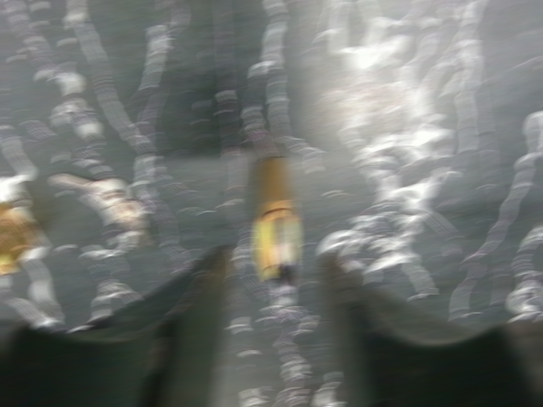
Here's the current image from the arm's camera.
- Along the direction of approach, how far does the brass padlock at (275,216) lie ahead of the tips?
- 0.018m
